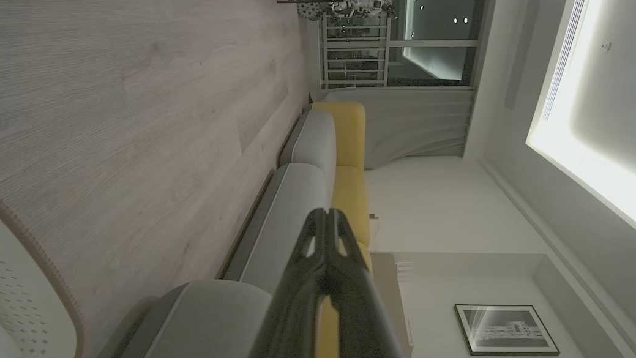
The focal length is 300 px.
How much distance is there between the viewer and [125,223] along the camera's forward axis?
0.701m

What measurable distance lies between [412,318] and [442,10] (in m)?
3.748

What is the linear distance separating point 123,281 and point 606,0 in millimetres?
4109

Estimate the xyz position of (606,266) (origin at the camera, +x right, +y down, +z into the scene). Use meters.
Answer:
(2.443, 0.745, 2.315)

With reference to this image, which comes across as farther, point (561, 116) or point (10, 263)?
point (561, 116)

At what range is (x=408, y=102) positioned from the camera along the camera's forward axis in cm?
398.7

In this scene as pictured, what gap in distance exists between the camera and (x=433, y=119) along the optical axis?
13.341ft

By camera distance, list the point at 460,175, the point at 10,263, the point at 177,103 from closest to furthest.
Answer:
the point at 10,263, the point at 177,103, the point at 460,175

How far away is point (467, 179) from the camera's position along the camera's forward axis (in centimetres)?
387.2

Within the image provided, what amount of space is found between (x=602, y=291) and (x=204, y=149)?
3.138 m

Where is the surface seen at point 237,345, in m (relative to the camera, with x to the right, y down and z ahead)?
(-0.162, 0.333, 0.597)

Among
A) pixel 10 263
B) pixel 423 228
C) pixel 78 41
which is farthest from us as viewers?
pixel 423 228

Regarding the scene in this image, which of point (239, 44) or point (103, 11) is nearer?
point (103, 11)

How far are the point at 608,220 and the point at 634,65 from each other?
1339 millimetres

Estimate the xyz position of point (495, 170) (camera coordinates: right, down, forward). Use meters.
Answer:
(2.460, -0.121, 4.015)

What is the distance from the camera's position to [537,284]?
2.665 metres

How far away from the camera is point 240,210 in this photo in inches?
56.88

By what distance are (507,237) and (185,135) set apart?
3.038 m

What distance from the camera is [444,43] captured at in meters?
3.965

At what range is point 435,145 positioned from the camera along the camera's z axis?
4208 millimetres

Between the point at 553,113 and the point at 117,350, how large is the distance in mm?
4110

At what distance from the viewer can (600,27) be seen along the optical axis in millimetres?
2602

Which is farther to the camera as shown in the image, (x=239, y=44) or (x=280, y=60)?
(x=280, y=60)
